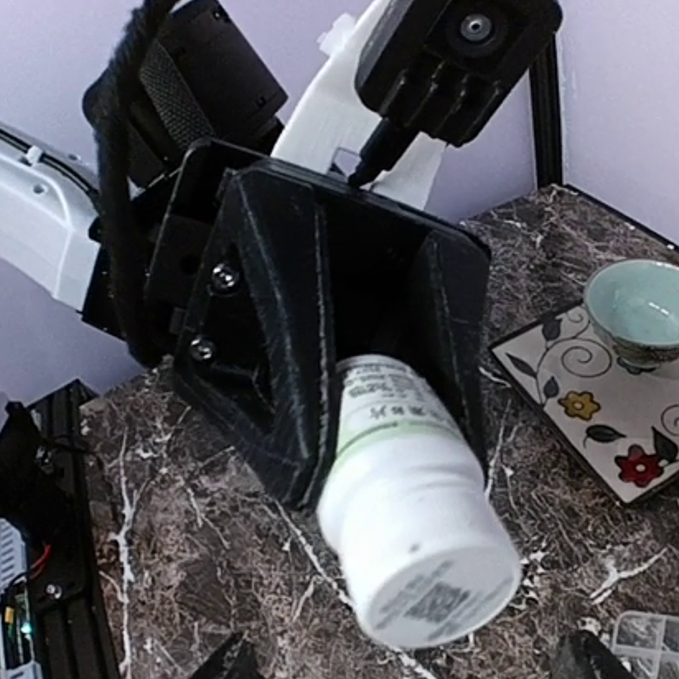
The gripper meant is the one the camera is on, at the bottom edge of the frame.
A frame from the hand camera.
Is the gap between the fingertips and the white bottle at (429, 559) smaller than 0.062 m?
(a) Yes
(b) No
(a) Yes
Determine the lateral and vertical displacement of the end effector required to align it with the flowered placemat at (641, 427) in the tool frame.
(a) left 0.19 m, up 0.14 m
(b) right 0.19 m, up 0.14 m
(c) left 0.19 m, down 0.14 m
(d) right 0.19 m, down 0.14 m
(d) right 0.19 m, down 0.14 m
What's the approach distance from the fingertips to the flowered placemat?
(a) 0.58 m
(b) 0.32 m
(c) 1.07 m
(b) 0.32 m
